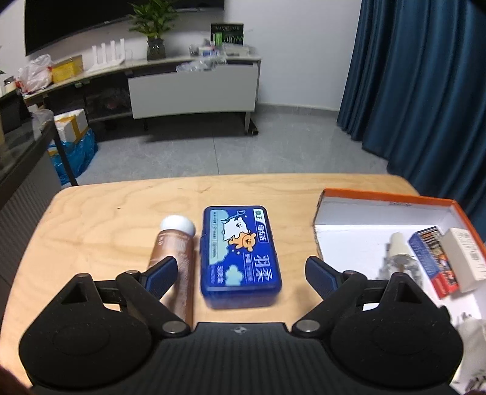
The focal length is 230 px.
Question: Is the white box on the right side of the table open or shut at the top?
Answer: The white box is open at the top.

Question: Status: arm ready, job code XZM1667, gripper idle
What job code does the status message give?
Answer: XZM1667

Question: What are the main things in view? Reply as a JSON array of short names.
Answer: ["wooden table", "blue container with a cartoon animal", "small cylinder with a pale top", "white box with a red rim", "black gripper", "potted plant", "dark blue curtain", "white and grey desk"]

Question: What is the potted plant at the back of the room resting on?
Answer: The potted plant is on the desk or counter at the back of the room.

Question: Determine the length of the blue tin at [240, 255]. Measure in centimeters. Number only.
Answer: 7.3

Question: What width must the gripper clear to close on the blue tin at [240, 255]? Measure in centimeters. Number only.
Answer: 4.9

